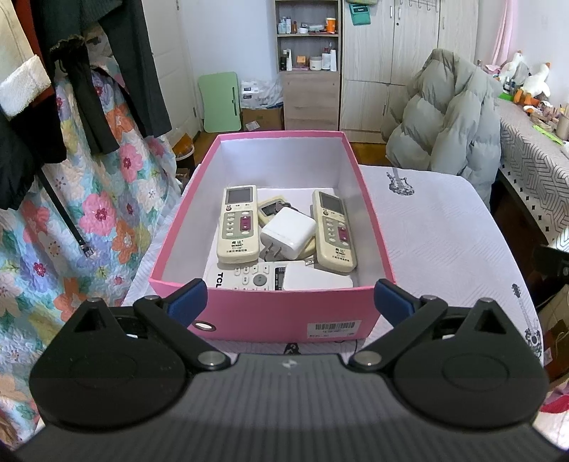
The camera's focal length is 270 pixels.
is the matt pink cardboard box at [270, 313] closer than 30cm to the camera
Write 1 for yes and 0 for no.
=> 1
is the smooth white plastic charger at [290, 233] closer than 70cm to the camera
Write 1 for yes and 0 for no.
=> 1
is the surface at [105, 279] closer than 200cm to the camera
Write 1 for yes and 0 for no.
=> 1
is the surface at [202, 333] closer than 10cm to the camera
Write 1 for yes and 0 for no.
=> 0
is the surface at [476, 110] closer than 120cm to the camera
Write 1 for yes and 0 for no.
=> 1
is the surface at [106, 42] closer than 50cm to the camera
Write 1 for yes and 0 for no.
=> 0
